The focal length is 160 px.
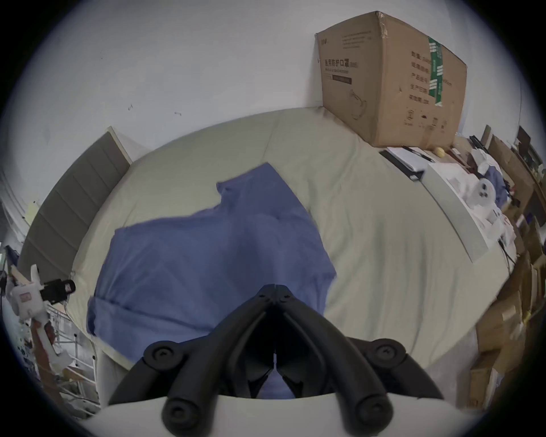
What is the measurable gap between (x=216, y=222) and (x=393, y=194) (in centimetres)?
42.4

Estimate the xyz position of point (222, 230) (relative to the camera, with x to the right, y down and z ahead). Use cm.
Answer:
(-10.2, 2.3, 31.8)

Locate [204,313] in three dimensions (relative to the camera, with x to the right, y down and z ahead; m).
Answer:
(-0.112, 0.155, 0.222)

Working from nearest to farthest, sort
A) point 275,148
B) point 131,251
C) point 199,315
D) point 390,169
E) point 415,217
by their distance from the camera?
point 199,315, point 415,217, point 131,251, point 390,169, point 275,148

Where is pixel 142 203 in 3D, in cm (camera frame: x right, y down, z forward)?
(-48.8, -5.8, 47.8)

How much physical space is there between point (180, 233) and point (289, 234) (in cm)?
25.2

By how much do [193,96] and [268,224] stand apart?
38.99 inches

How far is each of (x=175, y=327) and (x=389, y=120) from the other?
2.583ft

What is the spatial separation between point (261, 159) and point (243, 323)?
485 mm

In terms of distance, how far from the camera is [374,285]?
0.715 feet

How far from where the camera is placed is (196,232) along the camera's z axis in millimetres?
329

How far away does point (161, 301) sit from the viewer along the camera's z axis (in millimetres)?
241

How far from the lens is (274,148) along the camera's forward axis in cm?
51.6

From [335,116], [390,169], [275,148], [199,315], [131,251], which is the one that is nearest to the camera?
[199,315]

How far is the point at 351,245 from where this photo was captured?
269 millimetres

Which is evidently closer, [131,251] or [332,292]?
[332,292]

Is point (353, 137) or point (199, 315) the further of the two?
point (353, 137)

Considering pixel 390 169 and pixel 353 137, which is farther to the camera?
pixel 353 137

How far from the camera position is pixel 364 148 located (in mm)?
460

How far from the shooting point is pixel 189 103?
29.74 inches

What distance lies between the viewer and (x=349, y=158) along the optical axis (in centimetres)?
43.1

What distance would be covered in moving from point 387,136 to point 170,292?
2.517 feet

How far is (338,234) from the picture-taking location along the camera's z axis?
287 mm
